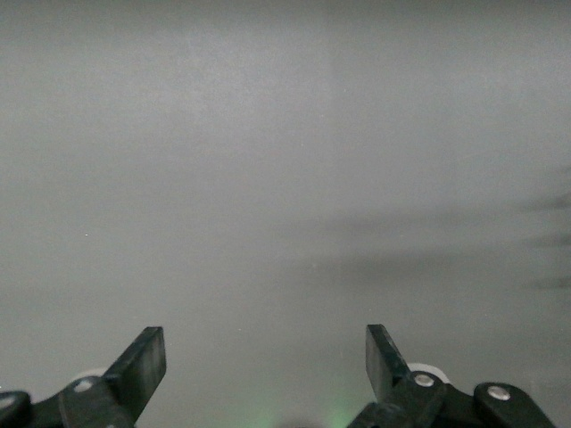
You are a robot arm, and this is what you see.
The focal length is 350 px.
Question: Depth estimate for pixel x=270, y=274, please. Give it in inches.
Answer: 23.9 in

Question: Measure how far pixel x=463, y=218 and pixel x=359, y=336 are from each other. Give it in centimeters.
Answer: 27.6 cm

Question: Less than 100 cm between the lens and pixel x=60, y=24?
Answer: yes

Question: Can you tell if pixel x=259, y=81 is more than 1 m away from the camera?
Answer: no

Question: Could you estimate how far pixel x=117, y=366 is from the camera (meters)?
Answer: 0.117 m

